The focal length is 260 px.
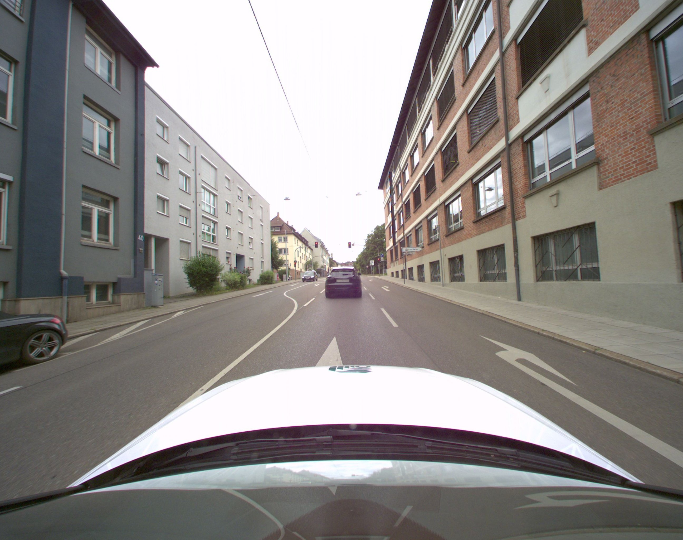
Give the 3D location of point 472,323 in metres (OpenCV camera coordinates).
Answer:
(3.44, 1.47, 6.97)

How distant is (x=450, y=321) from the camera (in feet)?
23.7

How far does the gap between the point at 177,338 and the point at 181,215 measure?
57.4ft

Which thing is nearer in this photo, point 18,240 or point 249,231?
point 18,240

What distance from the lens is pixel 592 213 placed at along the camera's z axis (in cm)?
677

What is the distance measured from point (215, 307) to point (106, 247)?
16.7 ft

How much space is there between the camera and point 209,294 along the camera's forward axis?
1884 cm

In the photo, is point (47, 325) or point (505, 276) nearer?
point (47, 325)

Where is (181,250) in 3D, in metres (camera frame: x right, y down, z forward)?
(-12.94, -1.43, 20.12)

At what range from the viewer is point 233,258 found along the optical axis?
28.7m

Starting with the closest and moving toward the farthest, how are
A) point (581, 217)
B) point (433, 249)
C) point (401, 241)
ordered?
point (581, 217) → point (433, 249) → point (401, 241)

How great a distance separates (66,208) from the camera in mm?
9476

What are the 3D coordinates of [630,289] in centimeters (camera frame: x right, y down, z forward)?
(658, 49, 592)

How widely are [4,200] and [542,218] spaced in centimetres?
1854

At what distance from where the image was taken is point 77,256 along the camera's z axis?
9883 mm

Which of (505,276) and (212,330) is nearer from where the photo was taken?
(212,330)

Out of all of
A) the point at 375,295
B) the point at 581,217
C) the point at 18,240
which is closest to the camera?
the point at 581,217

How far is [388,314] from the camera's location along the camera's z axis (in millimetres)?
8281

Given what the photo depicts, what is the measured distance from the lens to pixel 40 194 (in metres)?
8.66

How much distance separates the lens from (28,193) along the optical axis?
8343 mm

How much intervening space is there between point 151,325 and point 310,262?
68.8m

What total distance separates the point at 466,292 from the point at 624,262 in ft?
24.5

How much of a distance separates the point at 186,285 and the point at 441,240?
64.8ft
